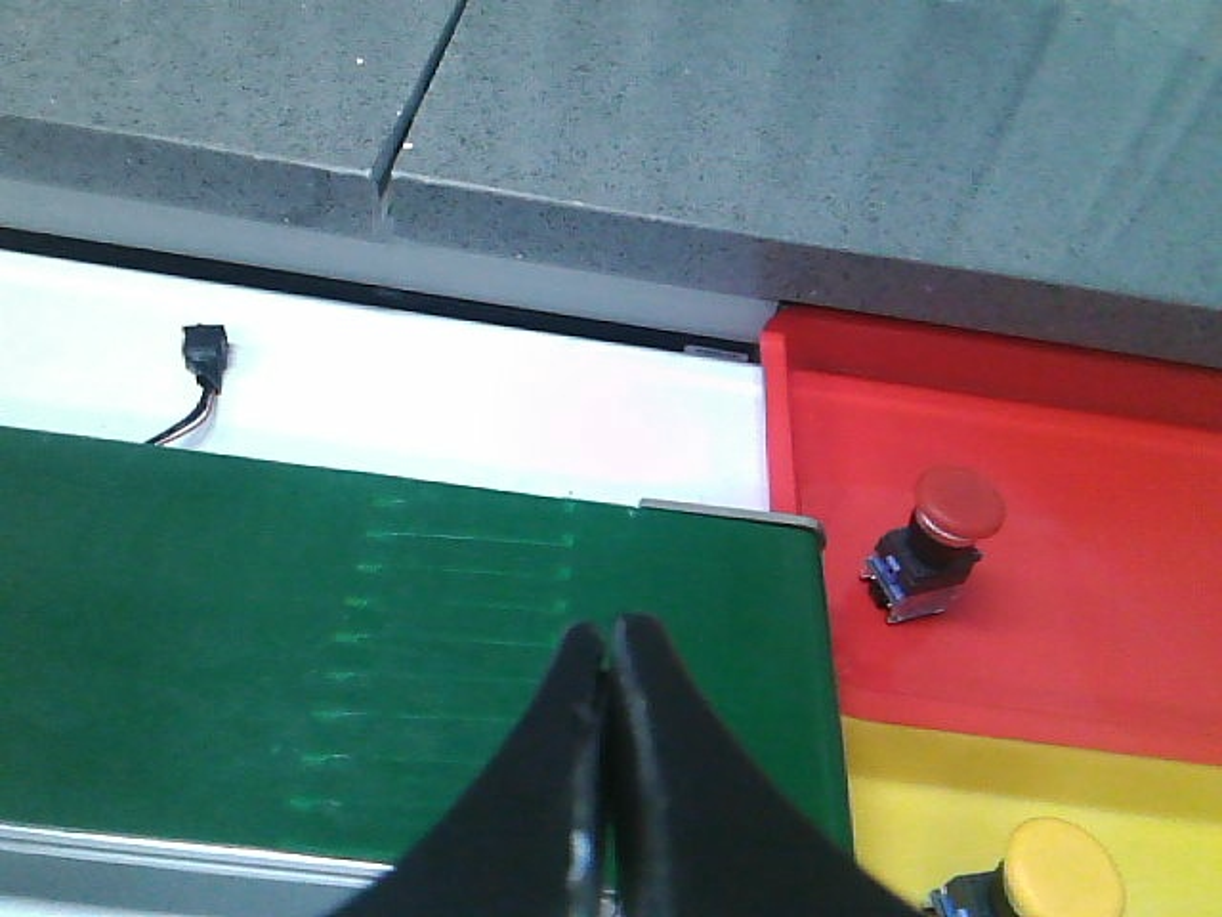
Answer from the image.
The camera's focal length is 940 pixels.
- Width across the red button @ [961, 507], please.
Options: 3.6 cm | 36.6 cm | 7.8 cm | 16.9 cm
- 3.6 cm
